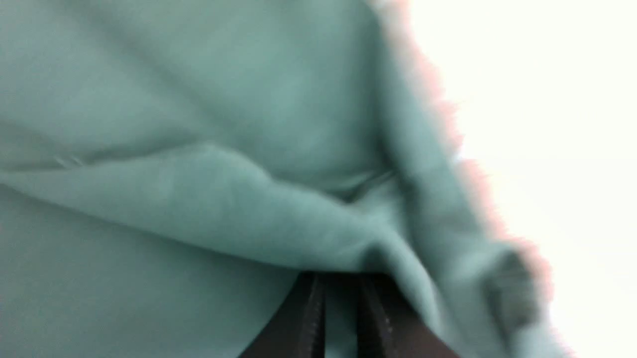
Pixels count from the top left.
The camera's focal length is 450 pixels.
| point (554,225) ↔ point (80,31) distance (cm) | 13 |
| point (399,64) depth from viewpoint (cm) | 12 |
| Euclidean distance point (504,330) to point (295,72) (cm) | 9 |
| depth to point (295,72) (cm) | 12 |
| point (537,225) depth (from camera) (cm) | 12 |
